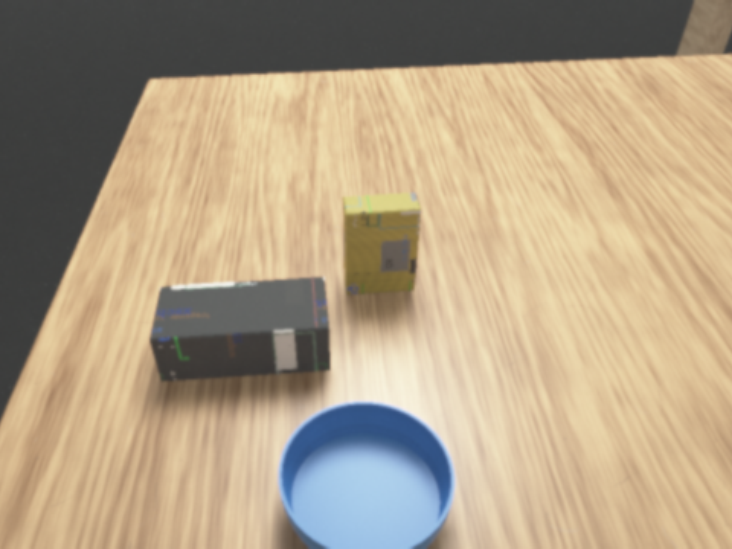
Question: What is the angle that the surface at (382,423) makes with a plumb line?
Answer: 12°

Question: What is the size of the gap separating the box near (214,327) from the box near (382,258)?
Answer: 0.022 meters

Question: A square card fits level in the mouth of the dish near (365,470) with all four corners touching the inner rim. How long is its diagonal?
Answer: 0.069 meters

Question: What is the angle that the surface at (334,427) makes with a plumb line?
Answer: 13°

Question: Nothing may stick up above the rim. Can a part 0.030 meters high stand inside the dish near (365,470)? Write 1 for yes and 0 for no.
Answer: 0

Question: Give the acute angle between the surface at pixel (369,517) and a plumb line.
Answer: 90°

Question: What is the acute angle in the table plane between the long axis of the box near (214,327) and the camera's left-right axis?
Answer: 6°

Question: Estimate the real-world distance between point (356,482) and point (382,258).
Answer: 0.131 meters

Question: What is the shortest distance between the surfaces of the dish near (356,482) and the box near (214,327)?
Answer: 0.039 meters

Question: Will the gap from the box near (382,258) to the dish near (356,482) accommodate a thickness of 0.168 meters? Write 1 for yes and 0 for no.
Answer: 0

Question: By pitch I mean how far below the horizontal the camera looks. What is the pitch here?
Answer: 40°

